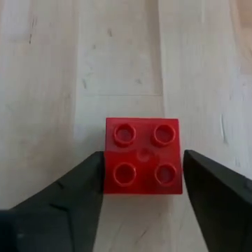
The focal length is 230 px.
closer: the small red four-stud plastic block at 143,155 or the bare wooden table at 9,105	small red four-stud plastic block
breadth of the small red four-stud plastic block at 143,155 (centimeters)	3
